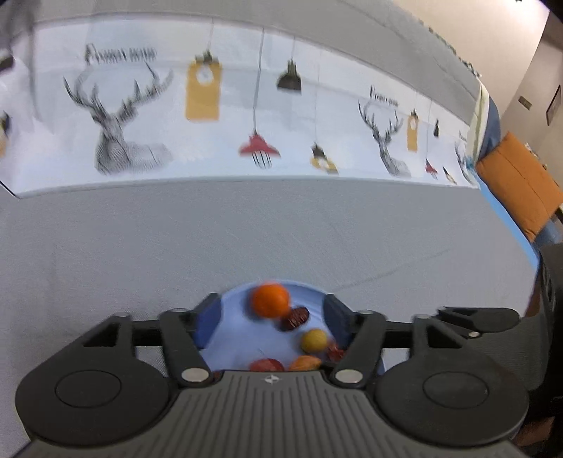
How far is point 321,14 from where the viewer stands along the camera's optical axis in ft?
1.315

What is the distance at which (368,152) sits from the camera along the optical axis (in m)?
0.591

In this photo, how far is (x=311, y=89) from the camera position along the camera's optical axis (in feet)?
1.568

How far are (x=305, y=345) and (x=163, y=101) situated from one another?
1.355 ft

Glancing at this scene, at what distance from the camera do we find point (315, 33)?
422 mm

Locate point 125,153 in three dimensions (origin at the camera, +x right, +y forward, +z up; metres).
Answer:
(-0.229, 0.341, 0.126)

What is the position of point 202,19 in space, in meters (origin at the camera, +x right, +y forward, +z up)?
(-0.125, 0.324, 0.373)

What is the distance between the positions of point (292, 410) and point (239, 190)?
0.352 metres

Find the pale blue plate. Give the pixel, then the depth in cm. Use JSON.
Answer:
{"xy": [225, 338], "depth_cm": 22.7}

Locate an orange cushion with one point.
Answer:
(521, 197)

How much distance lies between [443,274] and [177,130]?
1.753ft

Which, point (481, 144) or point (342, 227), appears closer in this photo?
point (342, 227)

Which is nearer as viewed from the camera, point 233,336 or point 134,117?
point 233,336

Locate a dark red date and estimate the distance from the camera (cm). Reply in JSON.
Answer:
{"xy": [295, 318], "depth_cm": 25.4}

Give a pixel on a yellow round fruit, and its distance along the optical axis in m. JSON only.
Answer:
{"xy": [314, 340], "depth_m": 0.237}

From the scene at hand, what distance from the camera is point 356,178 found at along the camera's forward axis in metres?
0.521

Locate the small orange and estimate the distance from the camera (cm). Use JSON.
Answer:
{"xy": [270, 300], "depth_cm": 23.8}

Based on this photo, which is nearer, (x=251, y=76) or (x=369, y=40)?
(x=251, y=76)

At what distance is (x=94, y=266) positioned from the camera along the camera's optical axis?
0.228m

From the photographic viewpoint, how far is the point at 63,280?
7.96 inches

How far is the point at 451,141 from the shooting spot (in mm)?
823

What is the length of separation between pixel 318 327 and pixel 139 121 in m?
0.397
